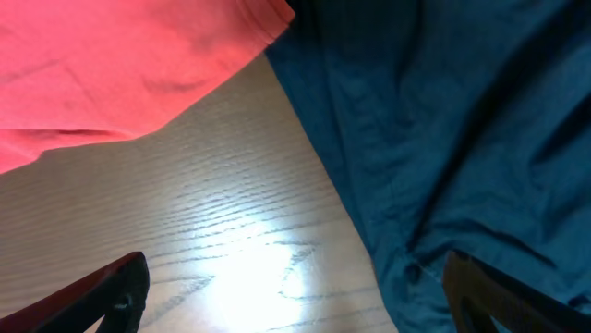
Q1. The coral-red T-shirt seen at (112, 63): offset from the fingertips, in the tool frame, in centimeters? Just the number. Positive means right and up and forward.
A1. (-12.5, +5.0, +14.2)

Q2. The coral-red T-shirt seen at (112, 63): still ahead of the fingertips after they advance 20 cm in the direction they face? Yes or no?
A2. No

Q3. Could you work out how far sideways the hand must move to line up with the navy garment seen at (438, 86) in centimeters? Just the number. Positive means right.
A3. +10.0

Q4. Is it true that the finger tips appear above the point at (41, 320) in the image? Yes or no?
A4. Yes

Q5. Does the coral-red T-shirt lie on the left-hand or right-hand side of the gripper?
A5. left

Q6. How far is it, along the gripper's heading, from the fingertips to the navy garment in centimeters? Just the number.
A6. 14.0

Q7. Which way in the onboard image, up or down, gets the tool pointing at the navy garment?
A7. up

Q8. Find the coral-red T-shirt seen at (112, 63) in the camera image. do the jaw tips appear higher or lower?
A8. Lower

